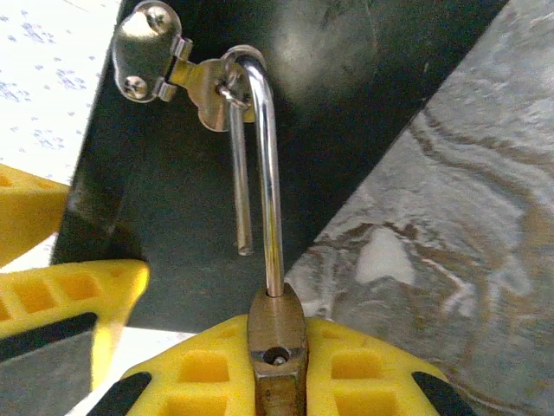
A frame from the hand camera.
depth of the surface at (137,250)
12.3 cm
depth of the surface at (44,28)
57.6 cm
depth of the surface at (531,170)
7.4 cm
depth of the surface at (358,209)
11.8 cm
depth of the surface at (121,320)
10.4 cm
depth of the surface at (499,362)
7.0 cm
